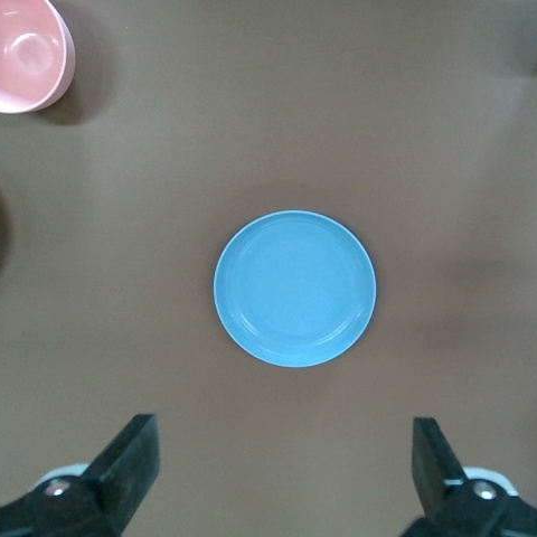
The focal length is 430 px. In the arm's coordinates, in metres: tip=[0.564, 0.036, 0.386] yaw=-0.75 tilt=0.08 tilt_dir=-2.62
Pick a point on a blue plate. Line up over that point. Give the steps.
Blue plate: at (294, 282)
Going straight down, the gripper lands at: (313, 260)
Gap right in the picture ≈ -0.024 m
Gap up in the picture ≈ -0.027 m
Picture right, in the arm's axes = (cos(yaw), sin(yaw)) = (cos(-0.75), sin(-0.75)) = (0.732, -0.682)
Picture up, in the arm's axes = (-sin(yaw), cos(yaw)) = (0.682, 0.732)
Move = gap right × picture right + gap up × picture up = -0.024 × (0.732, -0.682) + (-0.027) × (0.682, 0.732) = (-0.036, -0.003) m
Goal = tip + move = (0.564, 0.036) + (-0.036, -0.003) = (0.528, 0.033) m
Length of the move = √((-0.036)² + (-0.003)²) = 0.036 m
Lined up already (within 0.02 m)? 0.036 ≥ 0.02, so no
